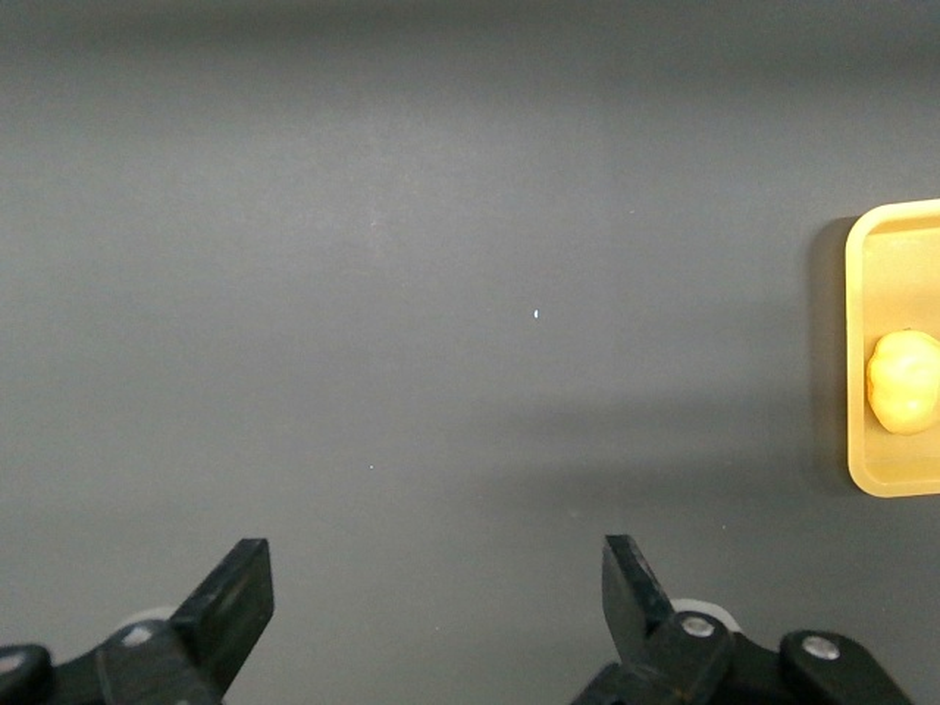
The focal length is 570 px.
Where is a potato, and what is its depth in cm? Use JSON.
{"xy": [905, 378], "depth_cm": 48.6}
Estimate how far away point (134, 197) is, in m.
0.533
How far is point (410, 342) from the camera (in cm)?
54.4
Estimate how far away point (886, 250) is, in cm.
51.4
